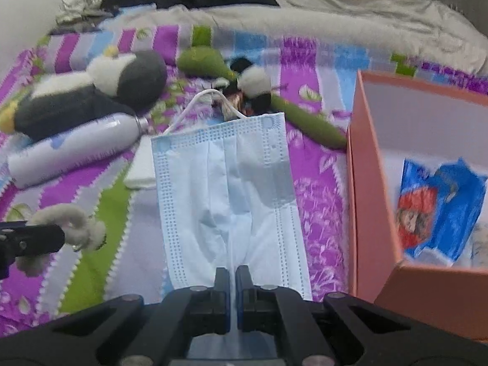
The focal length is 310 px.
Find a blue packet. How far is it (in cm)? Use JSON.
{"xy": [440, 206], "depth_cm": 28.2}
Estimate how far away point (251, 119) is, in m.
0.199
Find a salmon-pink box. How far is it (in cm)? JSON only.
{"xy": [403, 118], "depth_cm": 37.4}
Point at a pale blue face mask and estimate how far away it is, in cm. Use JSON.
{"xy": [224, 182], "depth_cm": 19.7}
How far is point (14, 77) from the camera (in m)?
0.772
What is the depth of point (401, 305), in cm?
15.8
